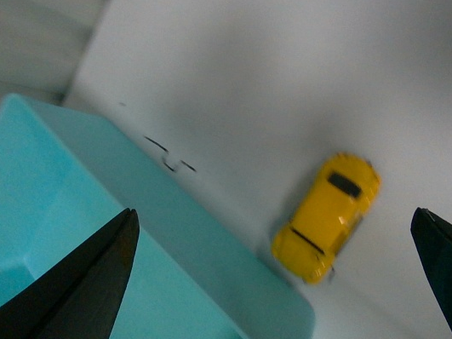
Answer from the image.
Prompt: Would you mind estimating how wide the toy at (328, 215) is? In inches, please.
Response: Approximately 1.7 inches

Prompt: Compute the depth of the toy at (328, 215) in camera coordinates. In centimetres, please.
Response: Approximately 23.9 centimetres

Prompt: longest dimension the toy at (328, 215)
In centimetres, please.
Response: Approximately 10.4 centimetres

